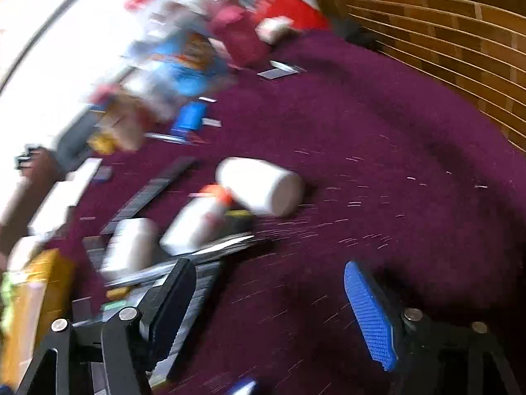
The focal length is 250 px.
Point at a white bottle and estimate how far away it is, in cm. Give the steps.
Location: (197, 225)
Edges: (175, 254), (224, 189)
Apparent size = sqrt((224 - 175)**2 + (254 - 189)**2) = 81 px
True size ~ 6.5 cm
Distance from the camera = focal length * true size / apparent size = 250 * 6.5 / 81 = 20.1 cm
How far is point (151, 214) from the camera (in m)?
0.267
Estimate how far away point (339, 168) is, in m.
0.188
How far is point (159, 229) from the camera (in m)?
0.243
